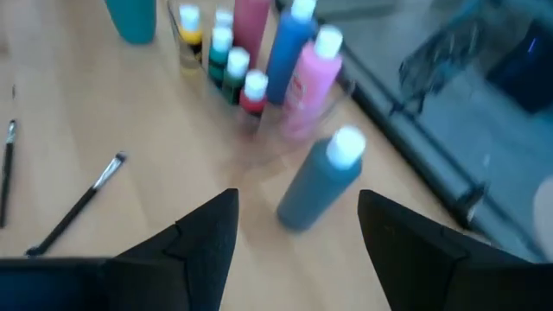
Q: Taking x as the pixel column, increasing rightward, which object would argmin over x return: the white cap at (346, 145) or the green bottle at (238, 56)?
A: The green bottle
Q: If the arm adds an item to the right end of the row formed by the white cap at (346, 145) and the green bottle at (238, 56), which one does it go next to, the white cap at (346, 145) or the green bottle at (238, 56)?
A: The white cap
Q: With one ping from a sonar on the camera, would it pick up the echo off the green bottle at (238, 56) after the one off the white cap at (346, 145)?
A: Yes
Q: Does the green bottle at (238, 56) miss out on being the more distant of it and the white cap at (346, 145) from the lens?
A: No
